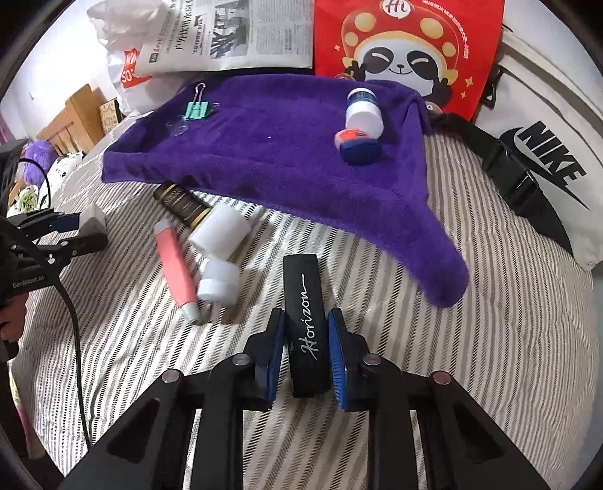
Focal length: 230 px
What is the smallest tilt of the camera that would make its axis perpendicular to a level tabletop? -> About 33 deg.
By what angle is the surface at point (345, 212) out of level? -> About 89 deg.
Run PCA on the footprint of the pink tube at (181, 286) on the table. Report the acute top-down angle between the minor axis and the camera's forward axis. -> About 58 deg.
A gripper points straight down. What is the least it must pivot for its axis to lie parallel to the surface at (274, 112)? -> About 89 deg.
